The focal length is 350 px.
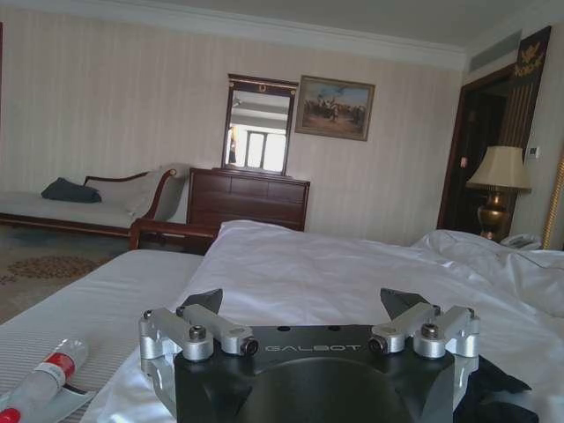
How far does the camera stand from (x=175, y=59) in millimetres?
3561

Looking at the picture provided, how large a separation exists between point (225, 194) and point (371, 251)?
200.7cm

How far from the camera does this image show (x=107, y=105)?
358.2cm

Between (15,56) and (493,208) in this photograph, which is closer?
(493,208)

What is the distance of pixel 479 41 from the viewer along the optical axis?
3.387 metres

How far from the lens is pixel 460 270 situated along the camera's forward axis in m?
1.390

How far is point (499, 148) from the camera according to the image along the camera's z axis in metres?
2.513

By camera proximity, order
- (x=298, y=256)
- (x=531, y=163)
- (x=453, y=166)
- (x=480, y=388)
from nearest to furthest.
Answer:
(x=480, y=388), (x=298, y=256), (x=531, y=163), (x=453, y=166)

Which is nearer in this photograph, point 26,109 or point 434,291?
point 434,291

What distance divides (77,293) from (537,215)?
9.268ft

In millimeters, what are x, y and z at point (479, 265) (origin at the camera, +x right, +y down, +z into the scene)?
(803, 201, 1413)

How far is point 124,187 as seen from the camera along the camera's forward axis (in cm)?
356.2

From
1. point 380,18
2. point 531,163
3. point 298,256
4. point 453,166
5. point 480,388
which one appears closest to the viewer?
point 480,388

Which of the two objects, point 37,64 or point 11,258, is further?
point 37,64

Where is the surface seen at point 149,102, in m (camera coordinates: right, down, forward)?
(-1.400, -1.189, 3.600)

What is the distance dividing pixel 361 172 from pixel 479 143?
1.238 metres

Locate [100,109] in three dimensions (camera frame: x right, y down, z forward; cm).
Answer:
(-190.1, -111.4, 358.5)

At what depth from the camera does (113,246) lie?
10.882 ft

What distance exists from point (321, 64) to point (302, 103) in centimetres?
44.8

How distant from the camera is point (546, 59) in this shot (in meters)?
2.553

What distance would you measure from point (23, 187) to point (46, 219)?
0.984 m

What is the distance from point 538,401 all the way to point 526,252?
971mm

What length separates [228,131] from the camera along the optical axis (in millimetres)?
3639
